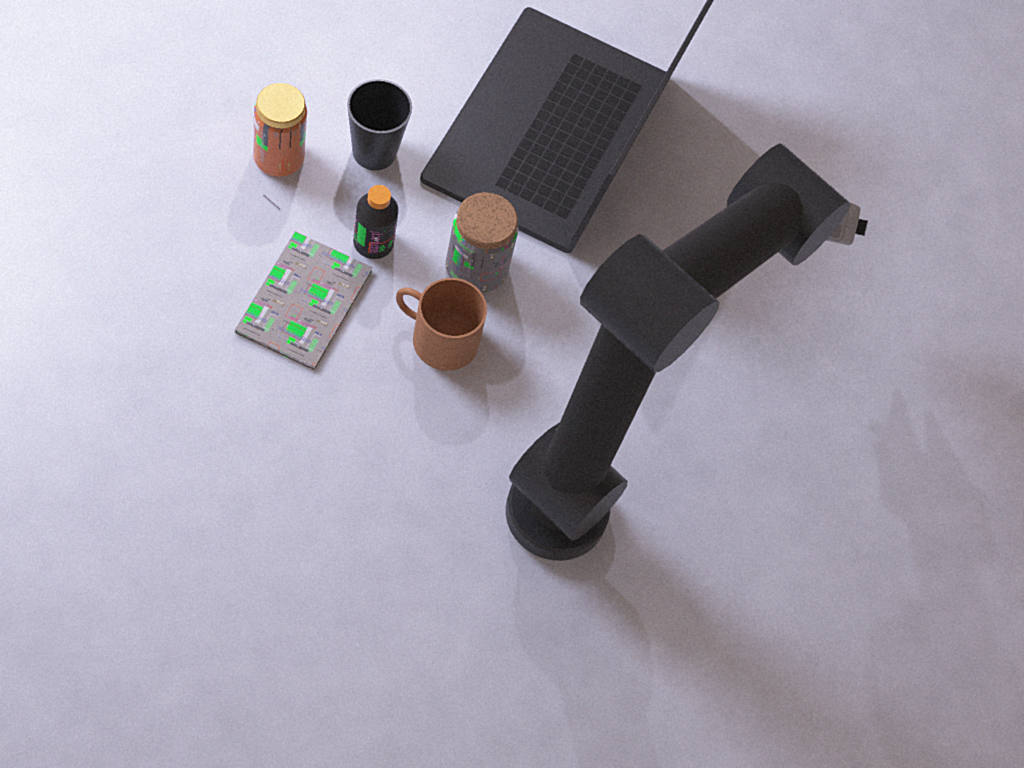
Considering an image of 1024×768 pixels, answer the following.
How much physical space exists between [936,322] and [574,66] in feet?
2.099

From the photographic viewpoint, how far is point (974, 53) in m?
2.991

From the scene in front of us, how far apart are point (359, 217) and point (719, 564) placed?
66.2cm

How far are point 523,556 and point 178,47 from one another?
0.905 meters

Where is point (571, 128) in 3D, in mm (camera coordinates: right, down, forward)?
(85, -367, 2818)

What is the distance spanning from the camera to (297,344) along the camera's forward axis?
8.558 ft

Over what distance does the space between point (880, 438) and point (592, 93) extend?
0.653m

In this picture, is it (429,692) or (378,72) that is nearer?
(429,692)

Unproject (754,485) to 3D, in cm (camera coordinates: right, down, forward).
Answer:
(32.3, 13.5, 261.3)

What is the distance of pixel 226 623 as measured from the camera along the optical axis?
2434mm

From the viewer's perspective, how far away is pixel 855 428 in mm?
2671

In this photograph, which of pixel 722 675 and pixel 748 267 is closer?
pixel 748 267

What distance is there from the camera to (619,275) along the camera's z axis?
2064mm

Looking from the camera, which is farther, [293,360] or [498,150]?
[498,150]

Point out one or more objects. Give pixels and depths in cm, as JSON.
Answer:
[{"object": "jar", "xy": [279, 129], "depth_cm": 263.1}, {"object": "bottle", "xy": [375, 223], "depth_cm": 261.6}]

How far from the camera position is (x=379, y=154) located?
271.3 cm

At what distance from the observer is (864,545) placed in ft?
8.509

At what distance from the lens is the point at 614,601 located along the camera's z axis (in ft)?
8.244
